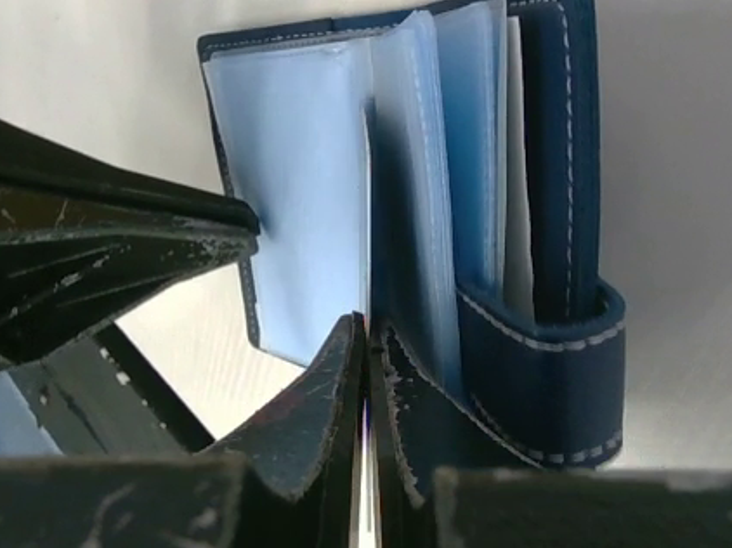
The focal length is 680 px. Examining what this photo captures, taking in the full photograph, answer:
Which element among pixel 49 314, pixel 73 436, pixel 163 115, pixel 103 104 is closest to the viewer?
pixel 49 314

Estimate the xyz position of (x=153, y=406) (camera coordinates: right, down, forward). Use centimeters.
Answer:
(-9.8, 6.1, 32.0)

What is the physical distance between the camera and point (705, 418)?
131 mm

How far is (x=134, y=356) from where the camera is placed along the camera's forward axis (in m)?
0.32

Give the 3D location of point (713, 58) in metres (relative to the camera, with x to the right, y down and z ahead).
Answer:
(0.059, -0.036, 0.110)

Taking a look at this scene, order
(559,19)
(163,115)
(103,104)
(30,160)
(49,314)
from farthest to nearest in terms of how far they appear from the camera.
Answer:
(103,104) → (163,115) → (49,314) → (30,160) → (559,19)

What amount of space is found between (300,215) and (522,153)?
77 millimetres

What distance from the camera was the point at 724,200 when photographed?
11.6cm

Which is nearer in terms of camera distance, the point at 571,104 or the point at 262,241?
the point at 571,104

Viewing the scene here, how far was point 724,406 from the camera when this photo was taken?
0.13m

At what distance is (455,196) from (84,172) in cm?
10.2

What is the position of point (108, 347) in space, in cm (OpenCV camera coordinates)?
(-12.6, 3.6, 33.9)

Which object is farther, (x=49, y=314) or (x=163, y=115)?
(x=163, y=115)

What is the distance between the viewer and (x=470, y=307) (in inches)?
4.99

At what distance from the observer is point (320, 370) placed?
0.358 ft

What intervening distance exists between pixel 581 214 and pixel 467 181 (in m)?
0.02

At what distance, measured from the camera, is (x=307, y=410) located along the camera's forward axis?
0.305ft

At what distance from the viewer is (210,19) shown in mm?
206

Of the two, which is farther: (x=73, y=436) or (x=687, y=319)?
(x=73, y=436)

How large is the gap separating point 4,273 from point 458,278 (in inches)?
5.00

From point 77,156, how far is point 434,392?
4.95 inches

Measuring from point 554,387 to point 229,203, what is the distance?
0.375ft

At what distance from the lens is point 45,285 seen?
7.57 inches
